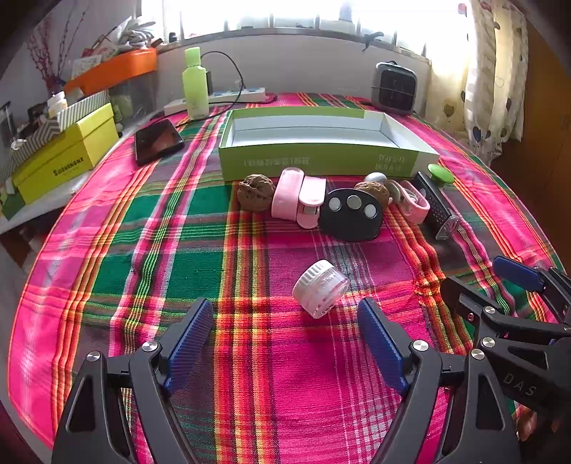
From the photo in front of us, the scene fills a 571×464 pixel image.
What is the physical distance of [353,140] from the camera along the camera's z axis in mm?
276

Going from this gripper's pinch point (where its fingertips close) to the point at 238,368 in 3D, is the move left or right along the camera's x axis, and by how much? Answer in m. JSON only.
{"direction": "left", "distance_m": 0.024}

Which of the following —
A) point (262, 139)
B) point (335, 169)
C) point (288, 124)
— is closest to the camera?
point (335, 169)

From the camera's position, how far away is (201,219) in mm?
170

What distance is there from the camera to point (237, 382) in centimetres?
9.3

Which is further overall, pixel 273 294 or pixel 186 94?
pixel 186 94

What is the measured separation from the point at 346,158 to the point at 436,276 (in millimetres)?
133

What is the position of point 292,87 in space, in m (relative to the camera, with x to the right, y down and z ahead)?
(0.022, -0.492, 0.574)

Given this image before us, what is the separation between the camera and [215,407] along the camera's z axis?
82 millimetres

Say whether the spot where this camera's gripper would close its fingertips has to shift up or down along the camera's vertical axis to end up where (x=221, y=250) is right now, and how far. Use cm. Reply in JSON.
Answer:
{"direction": "up", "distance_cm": 3.0}

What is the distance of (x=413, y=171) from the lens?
0.210m

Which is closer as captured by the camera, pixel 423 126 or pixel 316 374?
pixel 316 374

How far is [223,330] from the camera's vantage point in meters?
0.111

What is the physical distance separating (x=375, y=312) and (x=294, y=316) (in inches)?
1.78

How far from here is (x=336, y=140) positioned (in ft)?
0.894

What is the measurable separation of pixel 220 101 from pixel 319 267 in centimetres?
49.0

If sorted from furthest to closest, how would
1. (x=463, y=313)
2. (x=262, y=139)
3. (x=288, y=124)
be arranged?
(x=288, y=124) > (x=262, y=139) > (x=463, y=313)

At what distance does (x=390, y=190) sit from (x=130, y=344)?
0.768 ft

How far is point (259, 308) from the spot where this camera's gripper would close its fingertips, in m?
0.018

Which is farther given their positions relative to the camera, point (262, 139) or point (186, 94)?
point (186, 94)

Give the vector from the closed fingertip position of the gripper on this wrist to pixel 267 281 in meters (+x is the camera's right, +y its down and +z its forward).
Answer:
(-0.011, -0.011, 0.001)

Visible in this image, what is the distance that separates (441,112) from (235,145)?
770 millimetres

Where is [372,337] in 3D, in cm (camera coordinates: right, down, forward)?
(4.1, 4.5, 9.1)

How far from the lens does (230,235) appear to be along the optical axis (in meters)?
0.157

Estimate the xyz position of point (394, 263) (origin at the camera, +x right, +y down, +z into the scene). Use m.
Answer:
(0.077, 0.014, 0.140)

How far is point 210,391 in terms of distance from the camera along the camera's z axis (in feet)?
0.287

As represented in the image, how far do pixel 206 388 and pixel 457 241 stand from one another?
8.65 inches
